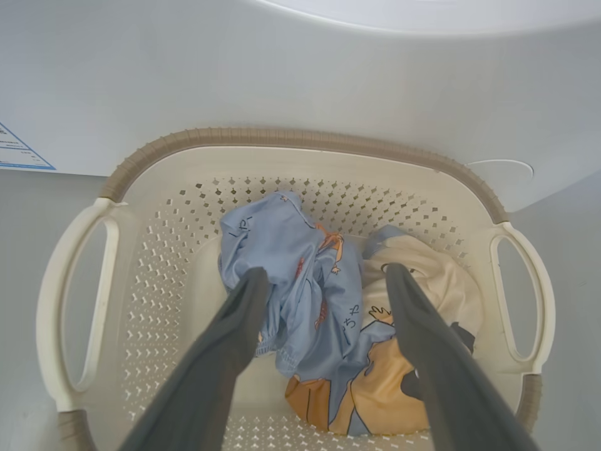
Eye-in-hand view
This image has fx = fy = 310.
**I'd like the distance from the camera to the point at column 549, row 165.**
Roughly 26.2 centimeters

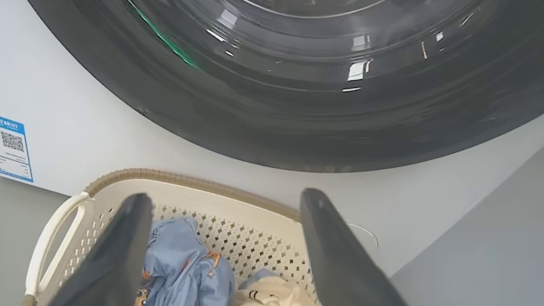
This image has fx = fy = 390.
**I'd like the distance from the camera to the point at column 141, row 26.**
Roughly 30.1 centimeters

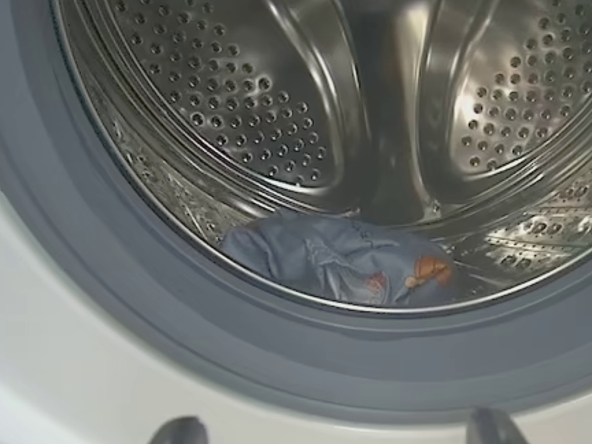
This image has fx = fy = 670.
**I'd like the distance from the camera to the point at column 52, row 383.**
Roughly 29.7 centimeters

